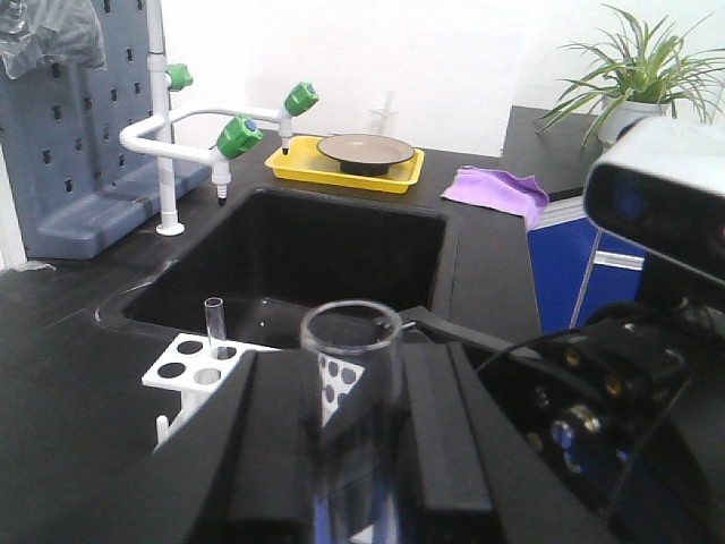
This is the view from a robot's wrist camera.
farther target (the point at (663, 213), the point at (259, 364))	The point at (663, 213).
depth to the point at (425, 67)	1.41 m.
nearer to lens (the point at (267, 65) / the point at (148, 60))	The point at (148, 60).
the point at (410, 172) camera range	1.25 m.
